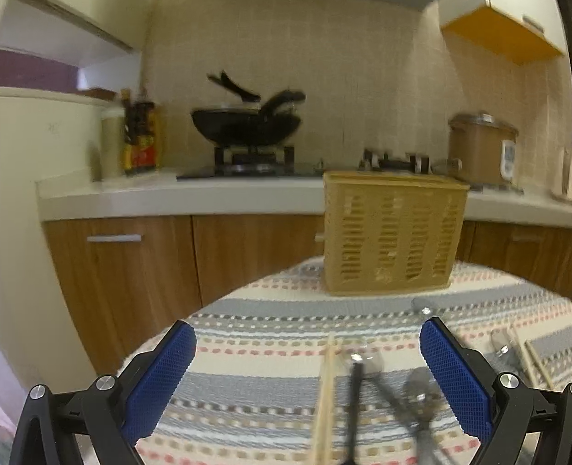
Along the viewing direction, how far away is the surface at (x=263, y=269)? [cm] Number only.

53.8

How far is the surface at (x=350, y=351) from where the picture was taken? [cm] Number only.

24.9

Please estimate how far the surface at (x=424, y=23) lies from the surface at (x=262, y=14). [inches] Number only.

27.1

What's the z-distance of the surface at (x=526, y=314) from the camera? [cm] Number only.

25.7

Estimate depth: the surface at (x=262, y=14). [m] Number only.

0.858

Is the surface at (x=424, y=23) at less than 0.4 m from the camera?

No

